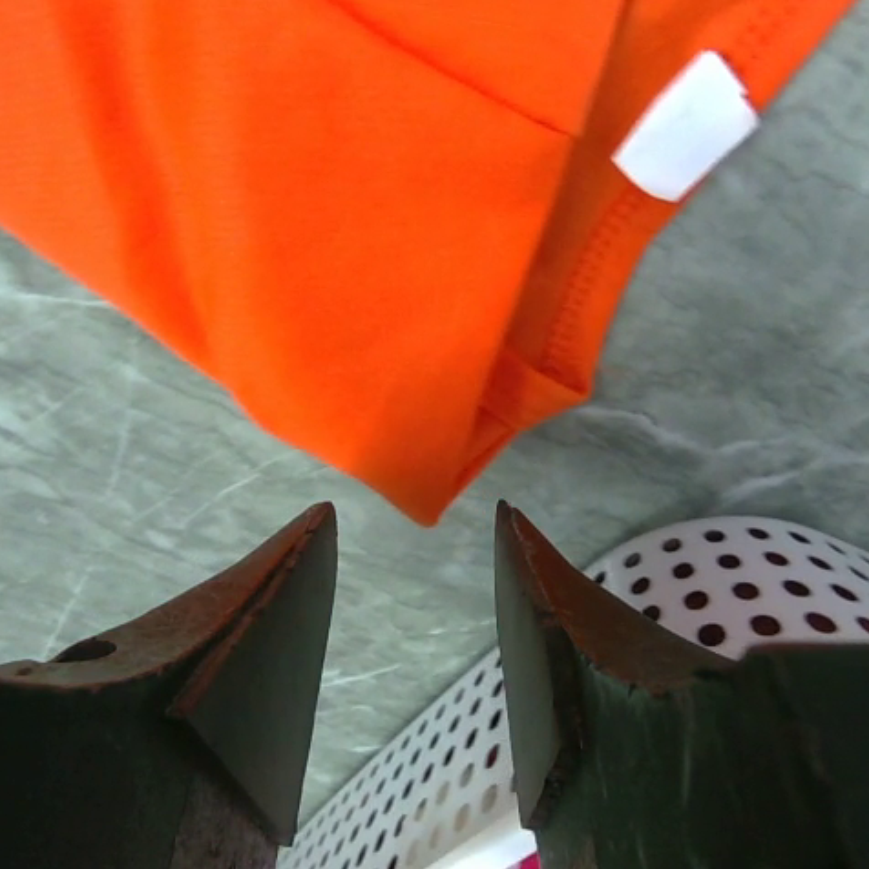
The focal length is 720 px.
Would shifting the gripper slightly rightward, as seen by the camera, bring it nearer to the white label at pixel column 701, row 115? yes
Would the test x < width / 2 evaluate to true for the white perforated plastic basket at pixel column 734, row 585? no
